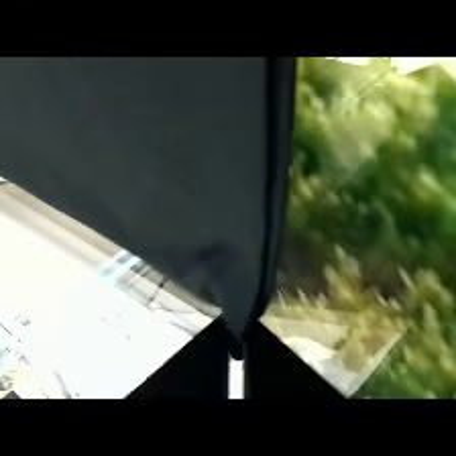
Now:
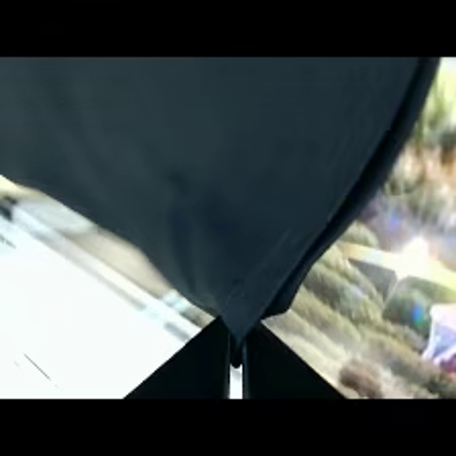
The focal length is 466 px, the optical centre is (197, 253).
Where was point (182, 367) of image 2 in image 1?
on the gripper
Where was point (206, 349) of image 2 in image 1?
on the gripper
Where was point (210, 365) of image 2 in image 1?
on the gripper
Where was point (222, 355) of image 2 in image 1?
on the gripper
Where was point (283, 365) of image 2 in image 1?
on the gripper
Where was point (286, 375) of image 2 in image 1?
on the gripper
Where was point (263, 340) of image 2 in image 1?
on the gripper
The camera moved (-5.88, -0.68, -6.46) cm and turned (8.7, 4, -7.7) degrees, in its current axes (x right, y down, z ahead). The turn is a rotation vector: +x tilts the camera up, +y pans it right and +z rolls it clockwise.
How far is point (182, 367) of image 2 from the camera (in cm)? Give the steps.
Same point in image 1: it moves with the camera, so can't triangulate
Depth ≈ 11.8 cm
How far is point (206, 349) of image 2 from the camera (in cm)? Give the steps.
Same point in image 1: it moves with the camera, so can't triangulate
Depth ≈ 13.1 cm
